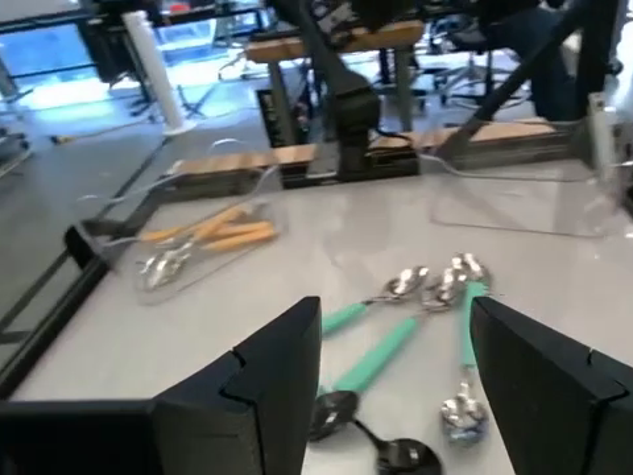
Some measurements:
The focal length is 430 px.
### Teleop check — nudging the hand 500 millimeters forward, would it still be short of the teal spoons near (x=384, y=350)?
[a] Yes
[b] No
b

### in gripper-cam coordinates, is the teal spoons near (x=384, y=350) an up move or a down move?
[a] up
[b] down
b

